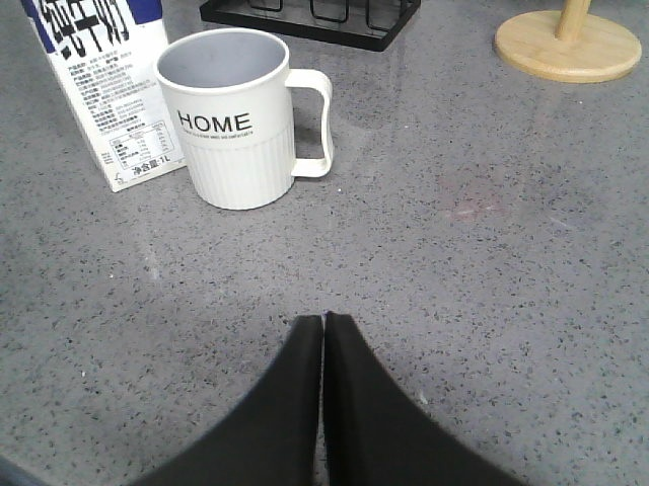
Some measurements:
how far apart the cup at (234, 116) and the milk at (102, 96)
~0.101 m.

Where along the depth axis is the milk at (102, 96), counting from the camera?
~0.331 m.

Along the viewing direction, how far away is the cup at (234, 116)?
~0.296 m.

Which would the camera see as farther away: pixel (56, 367) or pixel (428, 161)?
Pixel (428, 161).

